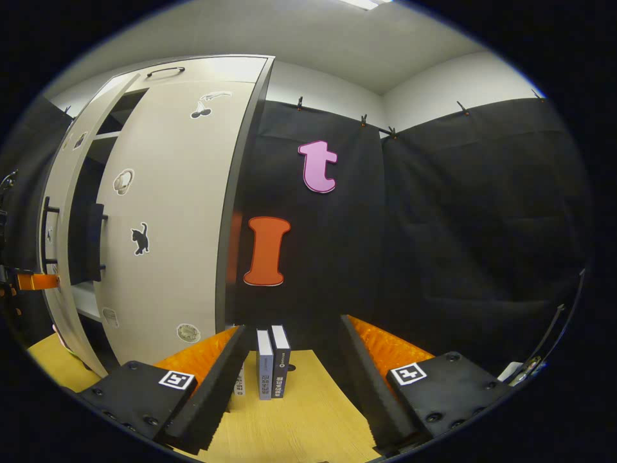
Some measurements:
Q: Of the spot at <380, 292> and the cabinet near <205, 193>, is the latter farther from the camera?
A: no
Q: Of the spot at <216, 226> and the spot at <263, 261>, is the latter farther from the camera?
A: yes
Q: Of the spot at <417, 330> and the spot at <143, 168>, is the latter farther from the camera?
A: no
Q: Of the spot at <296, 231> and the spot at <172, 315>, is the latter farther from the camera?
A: no
